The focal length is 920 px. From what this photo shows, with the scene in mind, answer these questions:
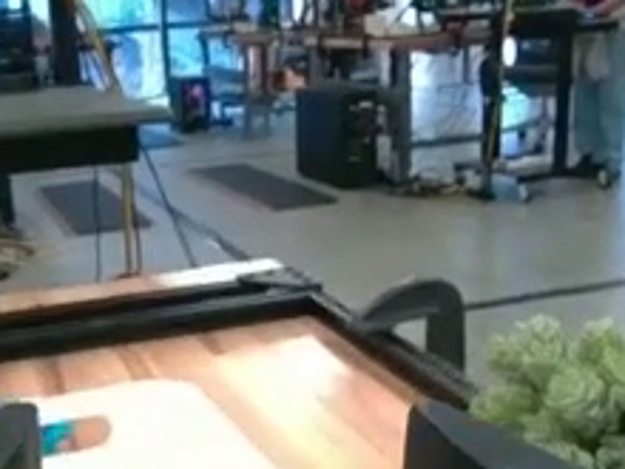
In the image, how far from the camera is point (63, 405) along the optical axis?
0.464 meters

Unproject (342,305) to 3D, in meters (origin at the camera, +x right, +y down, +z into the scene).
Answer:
(0.022, 0.061, 0.800)

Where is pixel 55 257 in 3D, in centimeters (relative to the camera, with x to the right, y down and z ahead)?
(-106.6, 9.3, 370.0)

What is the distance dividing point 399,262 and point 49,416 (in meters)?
3.466

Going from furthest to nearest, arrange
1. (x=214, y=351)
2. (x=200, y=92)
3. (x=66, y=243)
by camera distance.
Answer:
(x=200, y=92), (x=66, y=243), (x=214, y=351)

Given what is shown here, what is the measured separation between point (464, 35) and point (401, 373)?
4501mm

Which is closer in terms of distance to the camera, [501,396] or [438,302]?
[501,396]

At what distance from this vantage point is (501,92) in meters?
5.053

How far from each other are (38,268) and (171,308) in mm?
2918

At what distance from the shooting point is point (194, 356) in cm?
74.7

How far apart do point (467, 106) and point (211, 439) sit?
17.514 ft

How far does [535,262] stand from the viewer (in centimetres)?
387.9

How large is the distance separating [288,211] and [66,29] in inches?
132.90

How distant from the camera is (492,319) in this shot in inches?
129.79

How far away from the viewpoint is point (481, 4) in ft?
16.541

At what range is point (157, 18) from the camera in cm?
549.7

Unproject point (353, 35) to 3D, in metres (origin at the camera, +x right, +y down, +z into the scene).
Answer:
(0.200, -1.082, 5.209)

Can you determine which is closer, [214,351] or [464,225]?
[214,351]

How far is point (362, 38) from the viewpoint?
5.109m

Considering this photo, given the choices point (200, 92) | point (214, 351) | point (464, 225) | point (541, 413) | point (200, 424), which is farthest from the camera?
point (200, 92)

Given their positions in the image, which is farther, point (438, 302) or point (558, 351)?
point (438, 302)

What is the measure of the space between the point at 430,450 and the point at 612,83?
5.216 meters

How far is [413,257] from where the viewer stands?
3.985 m
